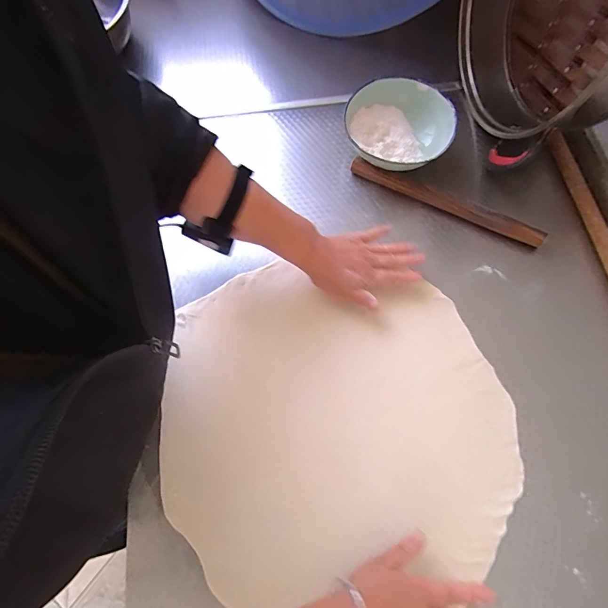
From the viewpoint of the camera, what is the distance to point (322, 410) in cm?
49.6

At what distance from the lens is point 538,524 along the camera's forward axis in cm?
42.1

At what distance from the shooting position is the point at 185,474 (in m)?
0.46

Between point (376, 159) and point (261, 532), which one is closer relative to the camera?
point (261, 532)

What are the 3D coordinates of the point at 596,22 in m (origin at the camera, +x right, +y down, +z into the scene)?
(0.352, -0.340, 0.452)

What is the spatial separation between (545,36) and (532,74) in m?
0.05

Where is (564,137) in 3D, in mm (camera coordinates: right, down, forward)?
(369, -236, 529)

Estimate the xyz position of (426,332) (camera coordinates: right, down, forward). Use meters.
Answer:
(0.159, 0.037, 0.487)

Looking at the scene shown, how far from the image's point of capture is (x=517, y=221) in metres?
0.51

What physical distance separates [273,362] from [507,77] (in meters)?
0.59

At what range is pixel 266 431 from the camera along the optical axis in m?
0.49

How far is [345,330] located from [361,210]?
18.4cm

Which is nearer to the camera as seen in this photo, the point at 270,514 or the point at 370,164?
the point at 270,514

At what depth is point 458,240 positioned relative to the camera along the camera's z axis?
535mm

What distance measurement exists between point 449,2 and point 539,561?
80.3 cm

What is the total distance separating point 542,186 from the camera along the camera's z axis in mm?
548

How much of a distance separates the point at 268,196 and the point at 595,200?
46.9 cm

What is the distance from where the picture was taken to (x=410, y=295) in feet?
1.62

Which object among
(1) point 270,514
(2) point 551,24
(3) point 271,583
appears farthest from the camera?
(2) point 551,24

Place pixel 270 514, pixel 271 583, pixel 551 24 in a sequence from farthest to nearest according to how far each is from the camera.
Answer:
1. pixel 551 24
2. pixel 270 514
3. pixel 271 583

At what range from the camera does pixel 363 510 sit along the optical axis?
445mm

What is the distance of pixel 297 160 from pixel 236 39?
1.180 ft

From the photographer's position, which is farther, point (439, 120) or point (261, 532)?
point (439, 120)
